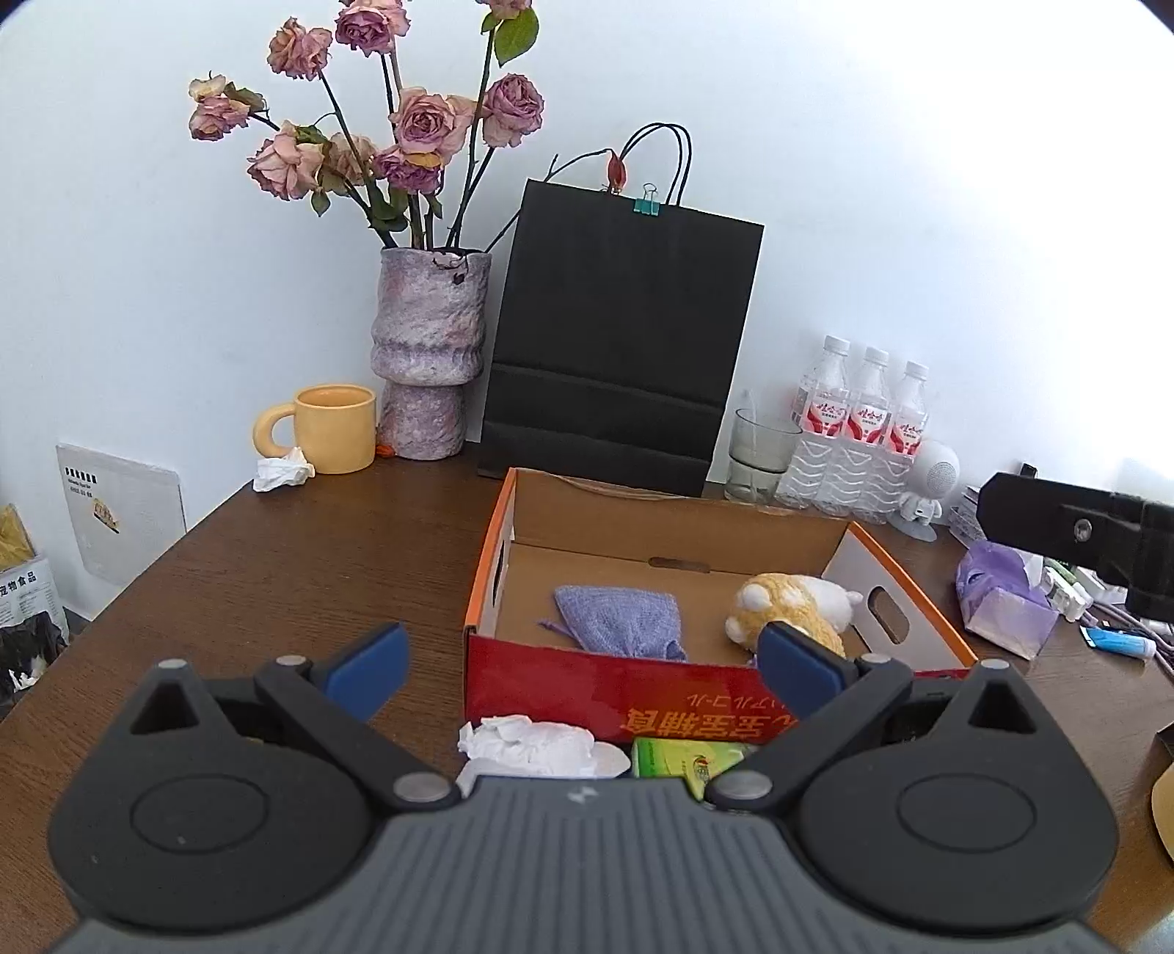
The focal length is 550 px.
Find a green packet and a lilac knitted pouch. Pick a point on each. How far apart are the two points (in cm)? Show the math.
Green packet: pixel (686, 756), depth ≈ 27.6 cm
Lilac knitted pouch: pixel (621, 621), depth ≈ 35.0 cm
Difference across the image ≈ 7.0 cm
Depth difference = 35.0 - 27.6 = 7.4 cm
Distance = sqrt(difference across the image^2 + depth difference^2) = sqrt(7.0^2 + 7.4^2) = 10.2 cm
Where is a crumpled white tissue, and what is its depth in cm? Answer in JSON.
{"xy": [525, 742], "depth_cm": 25.7}
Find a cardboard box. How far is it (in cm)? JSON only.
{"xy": [910, 587], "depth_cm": 38.4}
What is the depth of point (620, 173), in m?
0.521
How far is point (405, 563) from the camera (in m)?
0.435
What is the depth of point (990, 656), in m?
0.427
